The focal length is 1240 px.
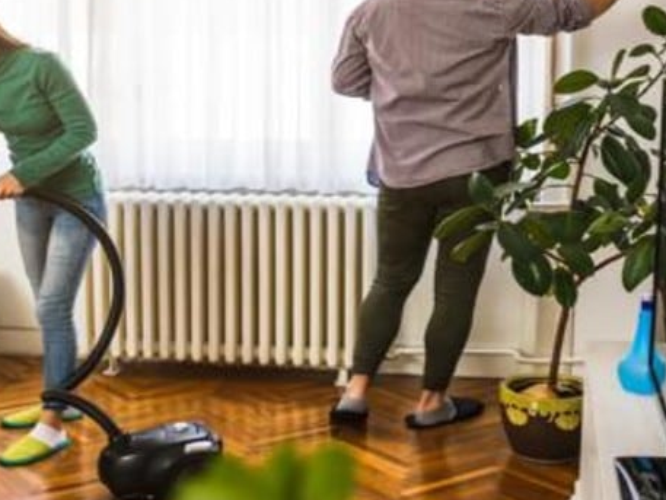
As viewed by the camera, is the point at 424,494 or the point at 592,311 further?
the point at 592,311

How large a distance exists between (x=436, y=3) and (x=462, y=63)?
0.18 meters

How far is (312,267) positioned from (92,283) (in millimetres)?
769

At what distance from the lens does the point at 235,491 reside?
42cm

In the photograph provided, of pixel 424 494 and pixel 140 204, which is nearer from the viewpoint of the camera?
pixel 424 494

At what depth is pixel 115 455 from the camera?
303 cm

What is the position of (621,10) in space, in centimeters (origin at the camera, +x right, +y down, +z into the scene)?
(88, -73, 382)

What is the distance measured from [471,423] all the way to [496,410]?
0.15 m

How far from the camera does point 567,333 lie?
13.3ft

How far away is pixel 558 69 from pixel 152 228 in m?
1.42

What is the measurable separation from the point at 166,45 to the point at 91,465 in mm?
1434

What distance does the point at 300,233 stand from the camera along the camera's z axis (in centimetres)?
405

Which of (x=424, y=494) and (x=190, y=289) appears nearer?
(x=424, y=494)

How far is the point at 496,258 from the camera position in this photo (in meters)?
4.06

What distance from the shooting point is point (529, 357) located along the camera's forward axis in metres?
4.09

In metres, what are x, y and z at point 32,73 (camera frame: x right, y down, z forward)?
(-0.82, -0.48, 3.30)

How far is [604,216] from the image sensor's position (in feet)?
9.70

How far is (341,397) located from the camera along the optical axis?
3.90 metres

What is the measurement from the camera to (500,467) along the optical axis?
338cm

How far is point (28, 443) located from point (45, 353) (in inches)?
10.8

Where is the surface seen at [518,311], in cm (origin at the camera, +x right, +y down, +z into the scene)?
(60, 20, 411)
